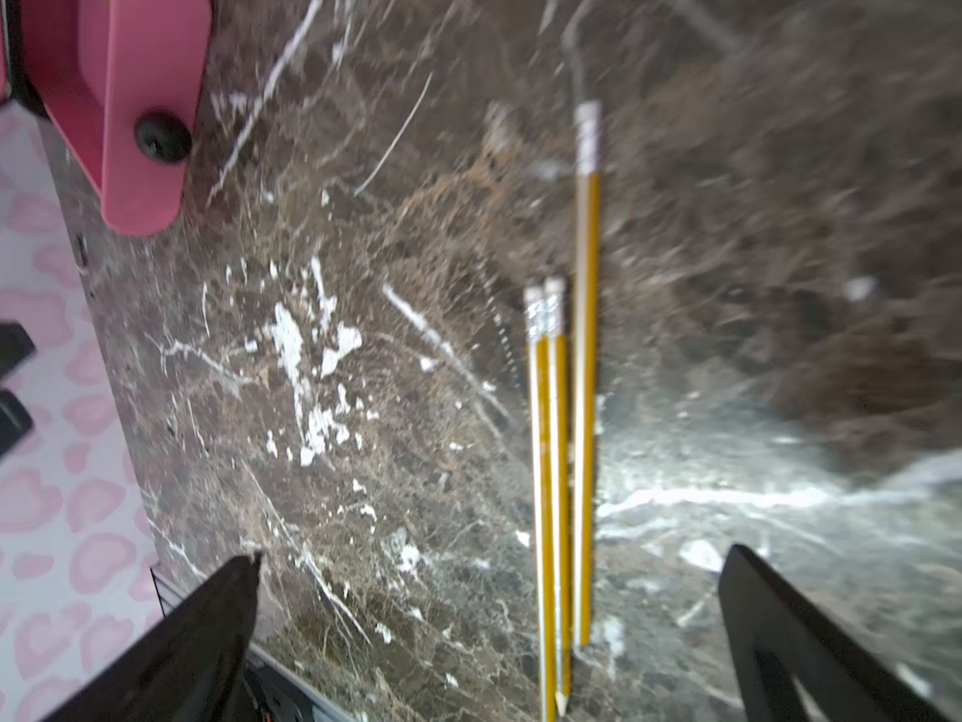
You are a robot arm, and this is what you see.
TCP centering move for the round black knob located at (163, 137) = left by 7.6in, up by 2.6in
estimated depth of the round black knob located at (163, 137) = 10.8in
